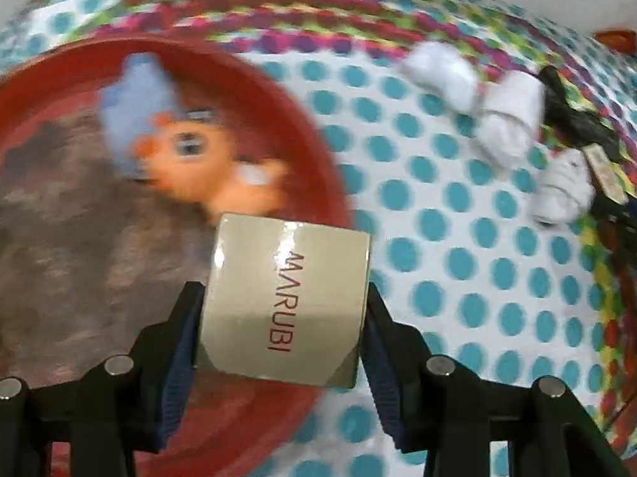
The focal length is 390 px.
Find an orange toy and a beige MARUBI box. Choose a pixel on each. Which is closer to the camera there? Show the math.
Orange toy: pixel (189, 159), depth ~ 19.2 cm
Beige MARUBI box: pixel (283, 310), depth ~ 9.6 cm
Comparison: 9.6 < 19.2
Answer: beige MARUBI box
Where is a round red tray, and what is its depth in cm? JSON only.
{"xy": [234, 422], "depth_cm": 19.0}
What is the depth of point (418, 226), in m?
0.254
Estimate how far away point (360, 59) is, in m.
0.321
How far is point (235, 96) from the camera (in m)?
0.276
